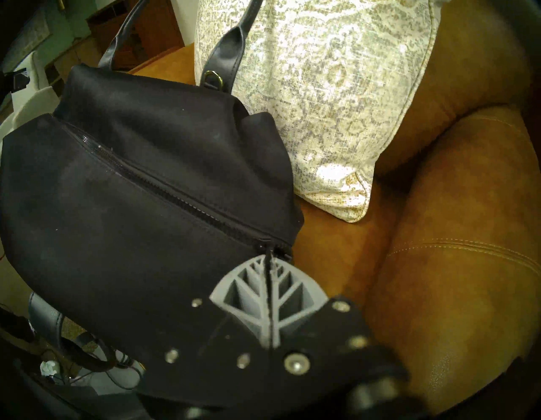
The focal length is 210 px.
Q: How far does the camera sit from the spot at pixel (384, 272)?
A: The range from the camera to the spot at pixel (384, 272) is 0.269 metres.
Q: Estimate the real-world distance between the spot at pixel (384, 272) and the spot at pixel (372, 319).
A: The Euclidean distance from the spot at pixel (384, 272) to the spot at pixel (372, 319) measures 0.068 metres.
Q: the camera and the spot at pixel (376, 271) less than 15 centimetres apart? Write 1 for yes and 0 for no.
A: 0
